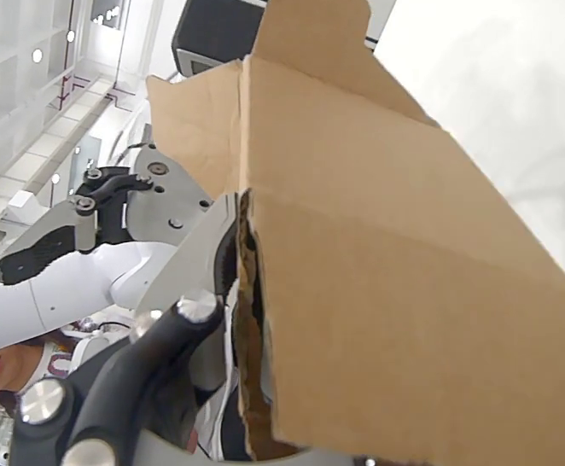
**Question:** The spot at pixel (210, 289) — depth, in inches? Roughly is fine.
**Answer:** 4 inches or so.

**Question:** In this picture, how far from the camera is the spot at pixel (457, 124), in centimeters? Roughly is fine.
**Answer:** The depth is 35 centimeters.

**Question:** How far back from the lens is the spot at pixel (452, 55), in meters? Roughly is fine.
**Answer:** About 0.37 meters.

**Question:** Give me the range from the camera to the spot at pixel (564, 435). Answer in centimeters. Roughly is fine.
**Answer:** Its depth is about 7 centimeters.

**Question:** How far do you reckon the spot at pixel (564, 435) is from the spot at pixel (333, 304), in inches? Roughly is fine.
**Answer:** It's about 2 inches.

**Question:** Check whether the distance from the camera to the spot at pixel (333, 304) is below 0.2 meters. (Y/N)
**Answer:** Y.

